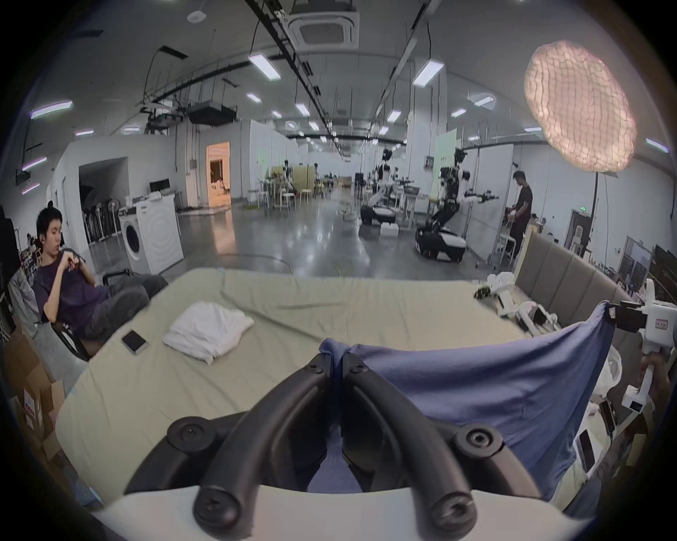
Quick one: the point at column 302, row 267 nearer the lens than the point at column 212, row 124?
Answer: yes
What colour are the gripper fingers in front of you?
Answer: Black
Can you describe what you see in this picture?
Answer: A gripper holds a blue cloth over a bed with a pale green cover, in a large workshop-like room with a seated person, a washing machine and robots in the background.
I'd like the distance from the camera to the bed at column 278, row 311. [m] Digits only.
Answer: 0.69
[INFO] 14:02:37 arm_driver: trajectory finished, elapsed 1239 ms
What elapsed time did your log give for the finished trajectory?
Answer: 1239 ms
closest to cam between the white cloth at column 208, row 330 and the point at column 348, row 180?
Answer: white cloth at column 208, row 330
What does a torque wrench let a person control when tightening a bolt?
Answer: It lets them control how much turning force is applied to the bolt.
